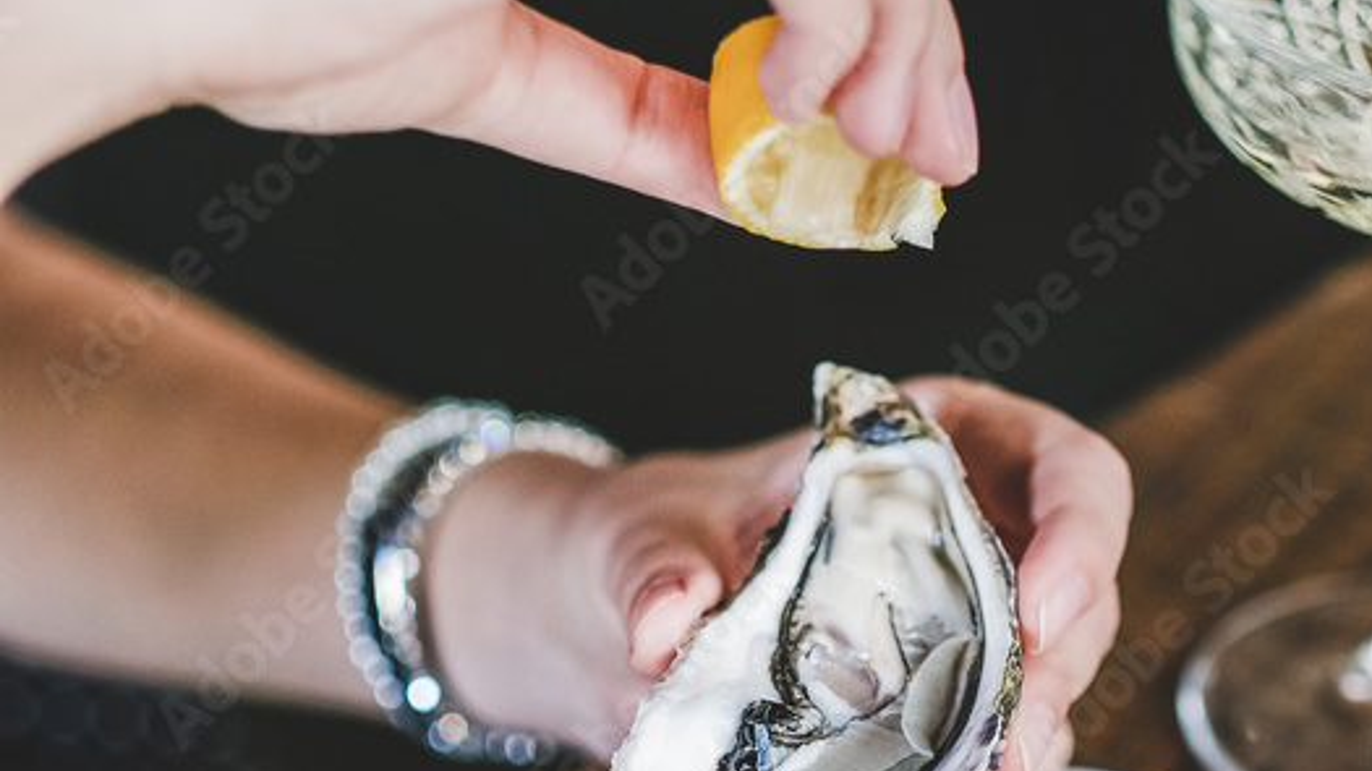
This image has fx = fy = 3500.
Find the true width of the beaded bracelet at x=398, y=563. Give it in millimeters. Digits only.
60
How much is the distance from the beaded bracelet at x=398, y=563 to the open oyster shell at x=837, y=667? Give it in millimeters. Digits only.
123
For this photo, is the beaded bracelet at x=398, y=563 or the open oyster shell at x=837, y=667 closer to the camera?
open oyster shell
